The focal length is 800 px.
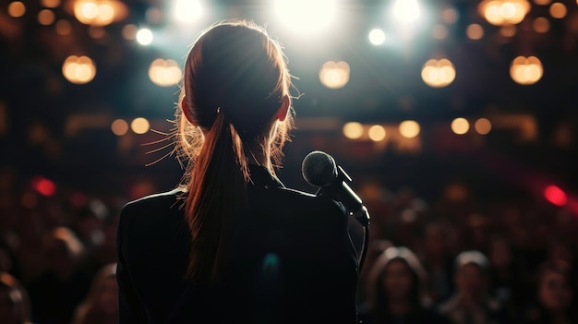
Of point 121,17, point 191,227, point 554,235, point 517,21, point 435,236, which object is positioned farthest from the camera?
point 121,17

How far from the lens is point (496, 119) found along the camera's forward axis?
32.4 m

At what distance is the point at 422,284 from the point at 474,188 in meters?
21.2

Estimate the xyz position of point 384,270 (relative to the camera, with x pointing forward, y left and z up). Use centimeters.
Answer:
(577, -69, -79)

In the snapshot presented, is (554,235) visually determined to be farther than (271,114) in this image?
Yes

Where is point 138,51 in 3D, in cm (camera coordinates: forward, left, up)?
(2580, 489, 359)

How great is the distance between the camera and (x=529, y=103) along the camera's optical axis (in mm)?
26906

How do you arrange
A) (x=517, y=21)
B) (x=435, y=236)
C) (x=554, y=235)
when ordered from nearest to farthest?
(x=435, y=236)
(x=554, y=235)
(x=517, y=21)

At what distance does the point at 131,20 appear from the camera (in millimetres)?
18891

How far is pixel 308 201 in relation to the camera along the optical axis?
1.66m

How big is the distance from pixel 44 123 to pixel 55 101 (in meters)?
0.91

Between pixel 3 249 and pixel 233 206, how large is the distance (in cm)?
653

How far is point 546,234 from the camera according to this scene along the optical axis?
10.4 meters

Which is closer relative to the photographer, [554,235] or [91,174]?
[554,235]

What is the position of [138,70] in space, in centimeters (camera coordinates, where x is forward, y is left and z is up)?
(2591, 489, 298)

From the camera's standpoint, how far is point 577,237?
10984mm

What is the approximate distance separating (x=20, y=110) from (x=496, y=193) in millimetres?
16870

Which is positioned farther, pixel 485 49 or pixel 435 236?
pixel 485 49

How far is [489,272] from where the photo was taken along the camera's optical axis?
6.66m

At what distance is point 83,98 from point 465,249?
844 inches

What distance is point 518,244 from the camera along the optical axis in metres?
9.70

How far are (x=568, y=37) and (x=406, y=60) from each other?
209 inches

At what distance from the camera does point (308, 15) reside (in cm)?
1361
